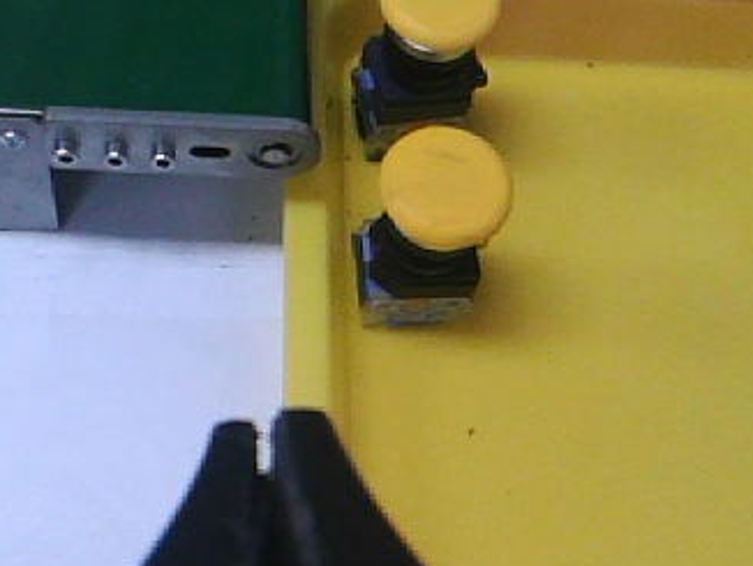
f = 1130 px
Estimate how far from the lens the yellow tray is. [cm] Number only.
35.7
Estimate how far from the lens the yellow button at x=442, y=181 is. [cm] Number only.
31.5
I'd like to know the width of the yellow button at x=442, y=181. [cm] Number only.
3.6
